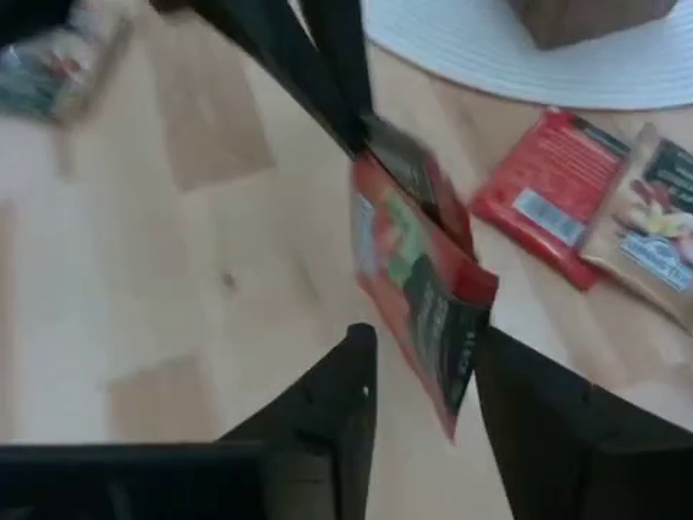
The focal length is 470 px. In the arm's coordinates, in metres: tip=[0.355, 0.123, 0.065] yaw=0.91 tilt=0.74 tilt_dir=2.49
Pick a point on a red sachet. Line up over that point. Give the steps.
Red sachet: at (539, 200)
Going straight down, the gripper lands at: (425, 344)
Error right in the picture ≈ 0.060 m
Error up in the picture ≈ 0.079 m
Picture right, in the arm's axes = (cos(yaw), sin(yaw)) = (cos(0.91), sin(0.91)) = (0.614, 0.790)
Picture up, in the arm's axes = (-sin(yaw), cos(yaw)) = (-0.790, 0.614)
Move = error right * picture right + error up * picture up = 0.060 * (0.614, 0.790) + 0.079 * (-0.790, 0.614) = (-0.026, 0.096) m
Goal = tip + move = (0.355, 0.123) + (-0.026, 0.096) = (0.329, 0.219) m
Length of the move = sqrt((-0.026)^2 + 0.096^2) = 0.099 m
Lined up already (within 0.02 m)? 0.099 >= 0.02, so no
